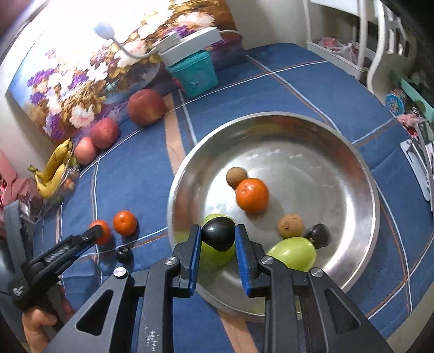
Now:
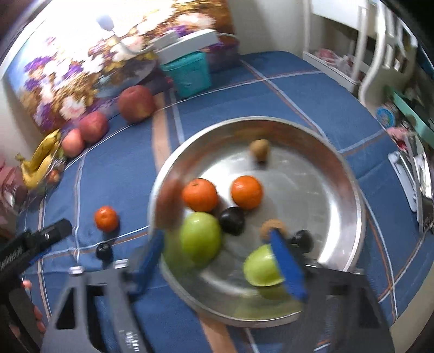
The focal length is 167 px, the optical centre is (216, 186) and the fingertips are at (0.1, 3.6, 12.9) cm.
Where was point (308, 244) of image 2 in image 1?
[325, 238]
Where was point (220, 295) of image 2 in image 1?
[242, 293]
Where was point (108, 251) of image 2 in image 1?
[128, 254]
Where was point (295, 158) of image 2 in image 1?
[309, 151]
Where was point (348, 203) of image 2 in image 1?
[363, 195]
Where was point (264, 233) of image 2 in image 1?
[282, 229]
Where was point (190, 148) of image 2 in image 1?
[203, 149]
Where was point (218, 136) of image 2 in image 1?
[231, 134]
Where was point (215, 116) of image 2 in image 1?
[226, 114]
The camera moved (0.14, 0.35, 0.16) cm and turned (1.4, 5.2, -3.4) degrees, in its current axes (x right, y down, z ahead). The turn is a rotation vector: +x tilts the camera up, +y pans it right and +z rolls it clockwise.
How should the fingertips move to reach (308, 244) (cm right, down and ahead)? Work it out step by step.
Same point in image 1: (325, 238)
Lens distortion: too large to triangulate
Depth ≈ 14.6 cm
Right of the camera ≈ 9.6 cm
Down from the camera ≈ 6.0 cm
From the fingertips = (right, down, depth) - fingertips = (9.6, 6.0, 14.6) - (0.1, 3.6, 12.9) = (9.5, 2.4, 1.7) cm
Is that point where the fingertips would close? no
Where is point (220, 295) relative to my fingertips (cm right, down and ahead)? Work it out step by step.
Same point in image 1: (242, 293)
Lens distortion: too large to triangulate
Depth ≈ 14.3 cm
Right of the camera ≈ 0.5 cm
Down from the camera ≈ 11.0 cm
From the fingertips = (right, down, depth) - fingertips = (0.5, 11.0, 14.3) - (0.1, 3.6, 12.9) = (0.4, 7.4, 1.4) cm
Is that point where the fingertips would close? no
